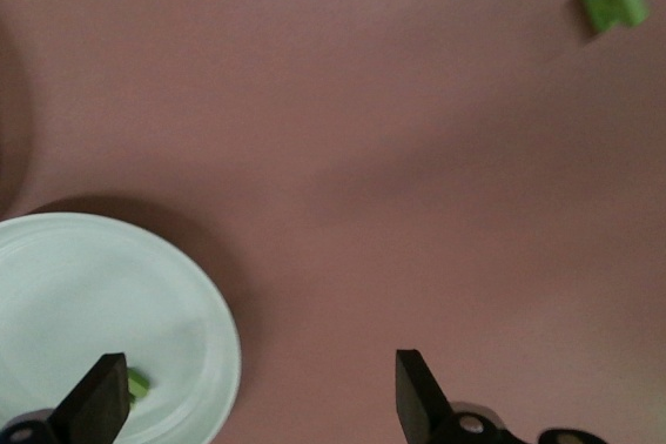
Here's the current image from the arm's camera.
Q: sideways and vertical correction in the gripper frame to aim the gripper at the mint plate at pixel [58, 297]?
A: It's 13.7 cm to the left and 2.1 cm down in the gripper's frame.
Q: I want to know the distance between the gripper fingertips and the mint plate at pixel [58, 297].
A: I'd put it at 18.3 cm.
